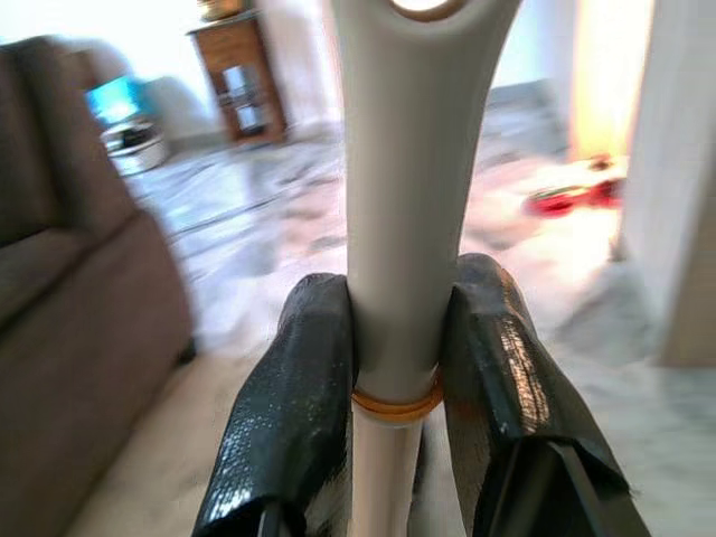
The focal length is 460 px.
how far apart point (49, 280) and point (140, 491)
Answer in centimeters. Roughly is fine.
Roughly 46 cm in a straight line.

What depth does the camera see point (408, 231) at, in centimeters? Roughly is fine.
The camera is 7 cm from point (408, 231).

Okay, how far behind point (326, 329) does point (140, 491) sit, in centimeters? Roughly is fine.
About 85 cm further away.

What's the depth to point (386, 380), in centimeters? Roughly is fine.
The camera is 9 cm from point (386, 380).

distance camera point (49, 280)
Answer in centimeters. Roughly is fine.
About 80 cm.

